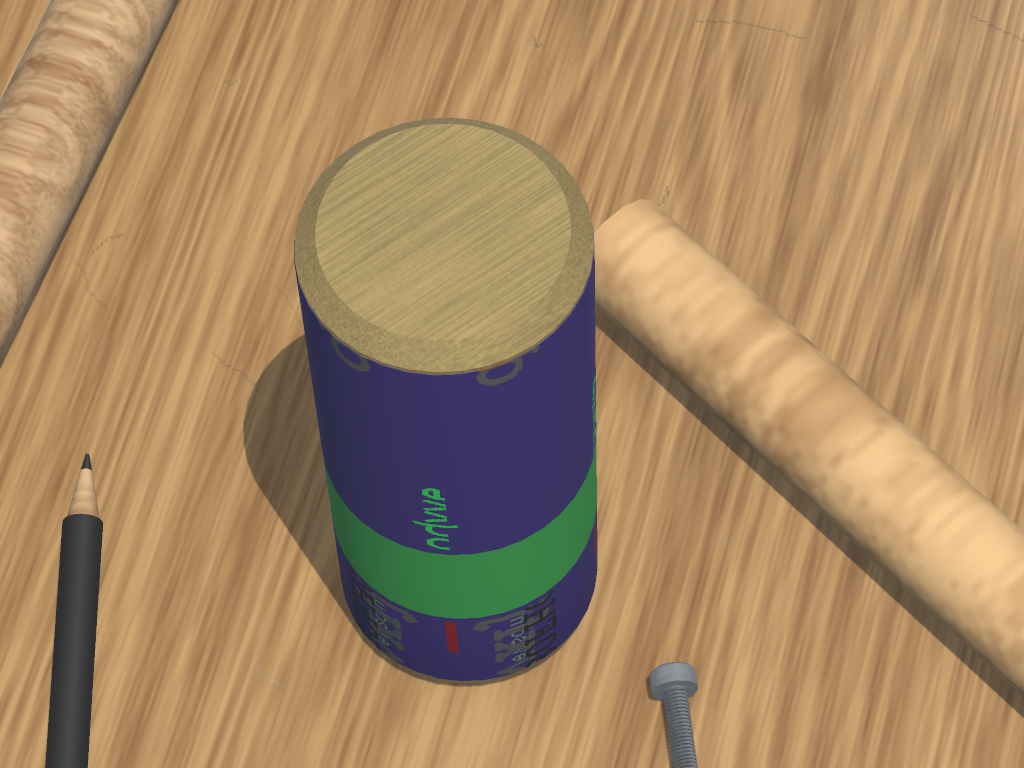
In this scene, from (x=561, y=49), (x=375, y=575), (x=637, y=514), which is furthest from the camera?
(x=561, y=49)

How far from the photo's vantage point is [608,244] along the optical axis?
749 millimetres

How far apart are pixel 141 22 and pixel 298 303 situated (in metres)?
0.074

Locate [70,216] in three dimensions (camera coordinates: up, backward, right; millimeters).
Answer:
(37, -774, -96)

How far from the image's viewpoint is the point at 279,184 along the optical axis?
78.7 cm

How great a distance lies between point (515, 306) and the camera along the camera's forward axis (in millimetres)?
613

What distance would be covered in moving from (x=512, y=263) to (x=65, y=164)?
180mm

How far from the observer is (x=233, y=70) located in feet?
2.634

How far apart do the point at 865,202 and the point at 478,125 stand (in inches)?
6.68

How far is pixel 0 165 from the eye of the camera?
0.761 metres

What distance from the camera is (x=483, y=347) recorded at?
0.611m

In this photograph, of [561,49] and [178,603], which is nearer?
[178,603]

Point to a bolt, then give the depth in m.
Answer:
(675, 698), 0.715 m

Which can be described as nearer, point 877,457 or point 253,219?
point 877,457

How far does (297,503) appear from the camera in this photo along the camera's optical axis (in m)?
0.747

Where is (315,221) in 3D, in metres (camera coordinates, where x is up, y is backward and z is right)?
(0.029, -0.623, -0.035)

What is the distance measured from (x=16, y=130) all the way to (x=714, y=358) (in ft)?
0.524

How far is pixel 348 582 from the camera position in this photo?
71.3 centimetres
